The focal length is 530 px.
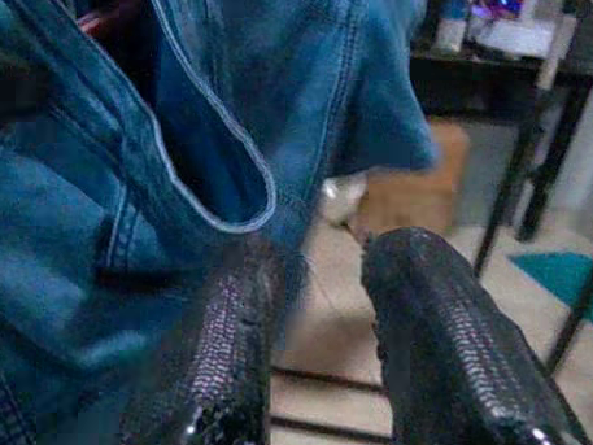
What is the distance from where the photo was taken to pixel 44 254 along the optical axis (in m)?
0.225

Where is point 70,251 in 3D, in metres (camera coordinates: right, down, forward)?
(-0.098, 0.012, 0.227)

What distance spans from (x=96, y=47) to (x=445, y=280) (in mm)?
180

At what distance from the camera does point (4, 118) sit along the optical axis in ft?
0.668

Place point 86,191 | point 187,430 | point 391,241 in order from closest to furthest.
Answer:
1. point 187,430
2. point 391,241
3. point 86,191

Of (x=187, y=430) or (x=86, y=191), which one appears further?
(x=86, y=191)

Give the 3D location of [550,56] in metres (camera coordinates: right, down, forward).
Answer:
(0.413, -0.270, 0.849)

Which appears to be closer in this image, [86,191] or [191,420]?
[191,420]

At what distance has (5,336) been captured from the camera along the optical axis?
0.230 meters

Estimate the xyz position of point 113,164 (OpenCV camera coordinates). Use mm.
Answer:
(-77, -25, 219)

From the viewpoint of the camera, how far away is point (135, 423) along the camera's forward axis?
0.202 ft

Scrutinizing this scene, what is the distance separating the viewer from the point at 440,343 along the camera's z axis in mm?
69

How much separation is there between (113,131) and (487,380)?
190 millimetres

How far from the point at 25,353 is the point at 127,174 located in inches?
3.80

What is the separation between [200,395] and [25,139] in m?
0.190

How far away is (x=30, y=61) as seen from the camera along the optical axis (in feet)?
0.678

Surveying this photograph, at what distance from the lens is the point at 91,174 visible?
22.2 cm

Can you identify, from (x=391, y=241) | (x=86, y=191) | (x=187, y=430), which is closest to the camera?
(x=187, y=430)

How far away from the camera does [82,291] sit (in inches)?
9.23

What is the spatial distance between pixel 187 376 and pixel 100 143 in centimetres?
17.7

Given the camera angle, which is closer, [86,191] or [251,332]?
[251,332]

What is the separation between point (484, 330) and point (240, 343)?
31 mm

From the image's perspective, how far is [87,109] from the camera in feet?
0.699
